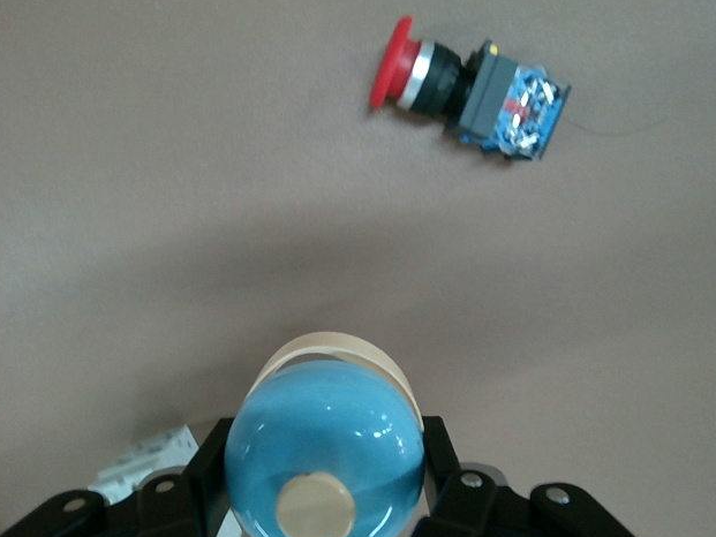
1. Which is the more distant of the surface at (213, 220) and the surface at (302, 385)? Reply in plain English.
The surface at (213, 220), I'd say.
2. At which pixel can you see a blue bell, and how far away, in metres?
(325, 462), 0.113 metres
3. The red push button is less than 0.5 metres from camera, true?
yes
